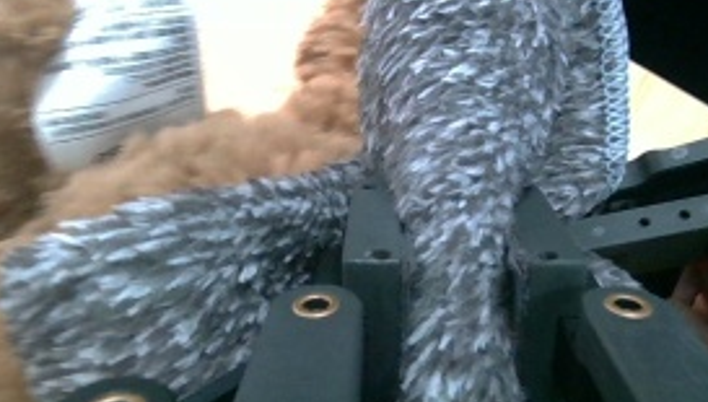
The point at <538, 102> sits 0.105 m from the camera.
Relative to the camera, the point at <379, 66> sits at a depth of 0.106 m.
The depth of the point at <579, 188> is 0.120 m.
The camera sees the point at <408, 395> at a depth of 0.082 m.
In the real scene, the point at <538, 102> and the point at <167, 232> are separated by 0.070 m, point to point.
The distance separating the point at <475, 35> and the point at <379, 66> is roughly 0.018 m.
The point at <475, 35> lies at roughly 0.101 m from the camera.
